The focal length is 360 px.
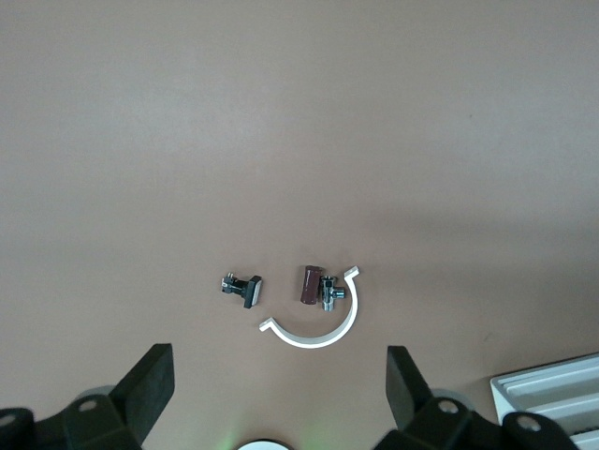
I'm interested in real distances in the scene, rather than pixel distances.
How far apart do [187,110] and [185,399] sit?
525 mm

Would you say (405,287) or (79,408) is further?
(405,287)

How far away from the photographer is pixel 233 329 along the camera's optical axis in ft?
2.142

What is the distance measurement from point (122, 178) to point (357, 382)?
0.550 meters

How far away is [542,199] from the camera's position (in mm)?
595

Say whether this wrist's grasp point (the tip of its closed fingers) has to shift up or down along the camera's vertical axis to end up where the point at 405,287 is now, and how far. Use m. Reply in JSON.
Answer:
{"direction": "down", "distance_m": 0.039}

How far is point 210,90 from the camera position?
57.9 centimetres

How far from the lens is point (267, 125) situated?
23.08 inches

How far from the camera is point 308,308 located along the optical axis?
0.642 m

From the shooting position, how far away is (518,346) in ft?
2.110

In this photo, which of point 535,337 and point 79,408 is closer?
point 79,408

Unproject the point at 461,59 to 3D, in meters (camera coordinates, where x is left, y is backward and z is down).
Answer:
(-0.248, -0.559, -0.263)

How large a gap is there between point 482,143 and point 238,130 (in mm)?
396

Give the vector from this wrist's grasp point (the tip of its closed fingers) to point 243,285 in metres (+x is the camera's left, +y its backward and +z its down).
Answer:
(0.090, -0.456, 0.034)

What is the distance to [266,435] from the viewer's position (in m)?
0.691

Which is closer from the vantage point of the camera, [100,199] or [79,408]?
[79,408]

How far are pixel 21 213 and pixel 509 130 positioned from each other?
0.832 m

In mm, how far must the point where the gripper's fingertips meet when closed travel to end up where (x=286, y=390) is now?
561

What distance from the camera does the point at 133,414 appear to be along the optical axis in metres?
0.117

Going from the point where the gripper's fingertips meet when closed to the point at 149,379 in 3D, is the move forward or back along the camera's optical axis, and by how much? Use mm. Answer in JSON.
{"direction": "back", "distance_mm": 38}

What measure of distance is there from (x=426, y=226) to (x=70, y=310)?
0.650m

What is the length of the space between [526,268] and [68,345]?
32.79 inches

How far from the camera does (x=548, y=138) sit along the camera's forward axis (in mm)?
577

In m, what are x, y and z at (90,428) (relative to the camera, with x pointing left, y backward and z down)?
(0.055, -0.094, 0.052)

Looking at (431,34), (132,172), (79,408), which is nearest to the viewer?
(79,408)

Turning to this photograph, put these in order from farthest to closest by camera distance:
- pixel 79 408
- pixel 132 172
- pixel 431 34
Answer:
pixel 132 172 → pixel 431 34 → pixel 79 408

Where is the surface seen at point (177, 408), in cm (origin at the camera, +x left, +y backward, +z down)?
(23.8, -68.6, 34.1)
